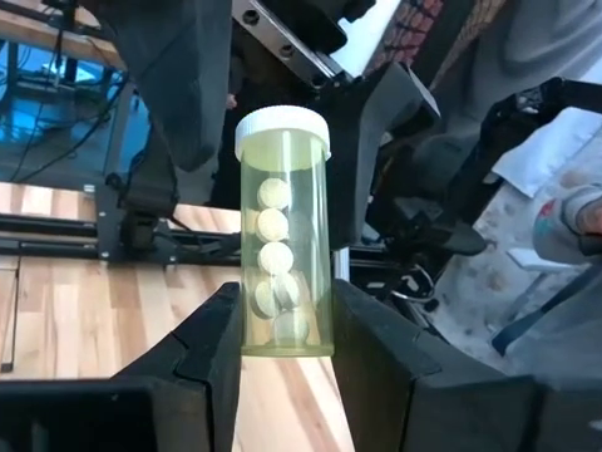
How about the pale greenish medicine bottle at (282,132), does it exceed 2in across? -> No.
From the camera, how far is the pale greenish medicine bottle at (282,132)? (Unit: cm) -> 10.4
